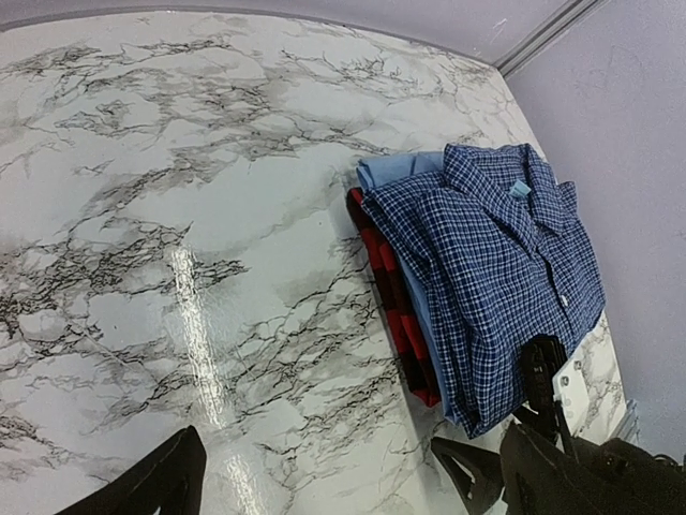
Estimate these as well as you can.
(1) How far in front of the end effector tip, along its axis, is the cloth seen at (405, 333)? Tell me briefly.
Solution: That'd be 18.3 cm.
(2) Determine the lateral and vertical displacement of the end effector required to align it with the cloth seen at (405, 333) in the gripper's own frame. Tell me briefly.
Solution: Shift 4.5 cm right and 8.8 cm down.
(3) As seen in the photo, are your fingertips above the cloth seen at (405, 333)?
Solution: No.
